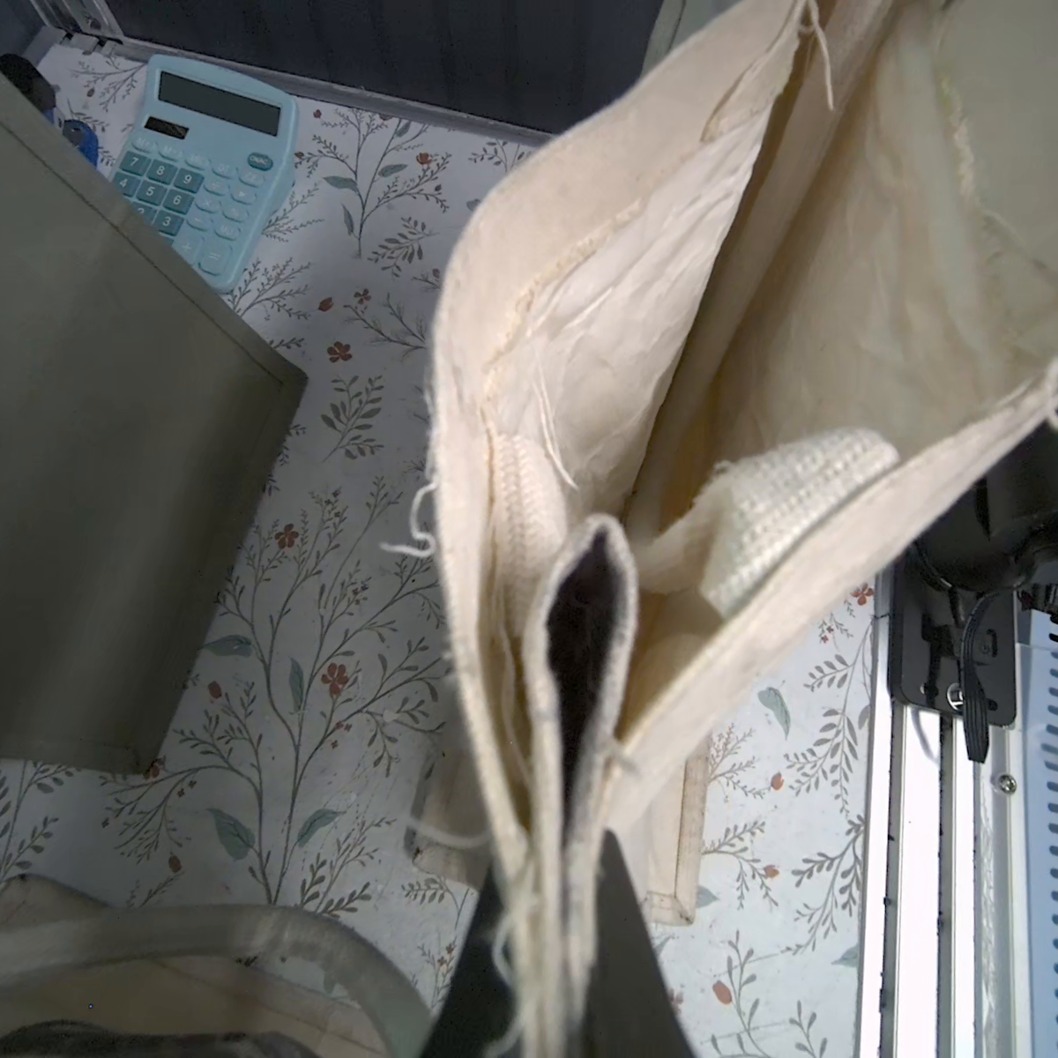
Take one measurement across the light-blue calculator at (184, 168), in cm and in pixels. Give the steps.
Physical span ≈ 12.2 cm
Edges: (126, 151), (284, 199)
Span in the image = √((284 − 126)² + (199 − 151)²) = 165 px
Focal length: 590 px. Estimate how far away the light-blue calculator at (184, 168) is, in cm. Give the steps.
Distance = focal length × physical span / span in the image = 590 × 12.2 / 165 = 43.6 cm
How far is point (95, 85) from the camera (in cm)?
48.2
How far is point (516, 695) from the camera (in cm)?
7.9
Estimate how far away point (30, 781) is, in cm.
32.8
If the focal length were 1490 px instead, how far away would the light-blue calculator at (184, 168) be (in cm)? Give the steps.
Distance = focal length × physical span / span in the image = 1490 × 12.2 / 165 = 110.2 cm
